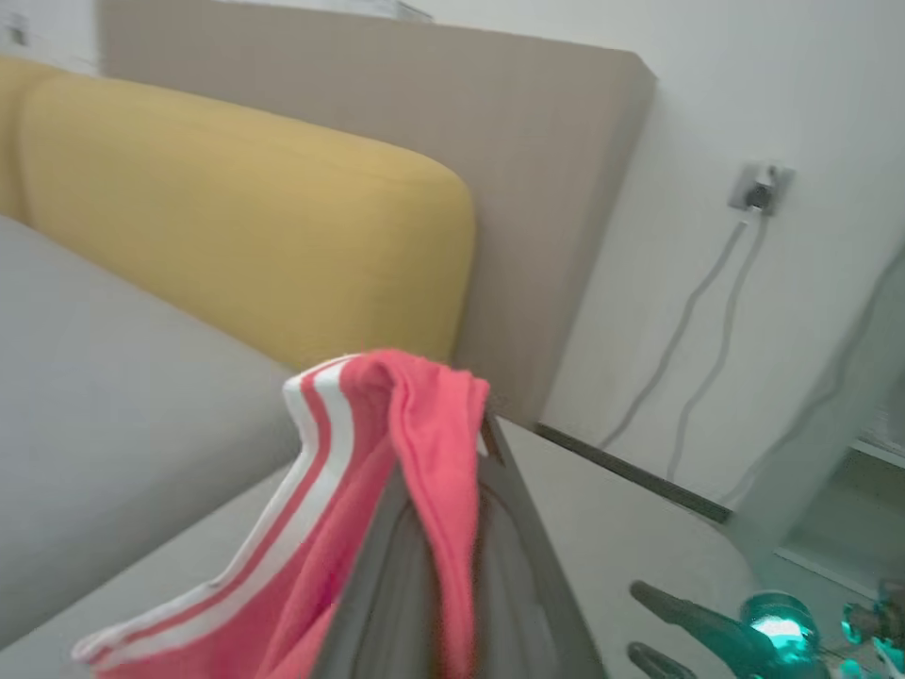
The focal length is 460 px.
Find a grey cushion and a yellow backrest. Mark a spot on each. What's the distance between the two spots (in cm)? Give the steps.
Grey cushion: pixel (68, 418), depth ≈ 53.8 cm
Yellow backrest: pixel (282, 223), depth ≈ 71.1 cm
Offset across the image ≈ 34.5 cm
Depth offset = 71.1 − 53.8 = 17.3 cm
Total distance = √(offset across the image² + depth offset²) = √(34.5² + 17.3²) = 38.6 cm
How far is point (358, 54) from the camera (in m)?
0.894
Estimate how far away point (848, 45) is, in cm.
72.2
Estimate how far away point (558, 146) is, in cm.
77.8
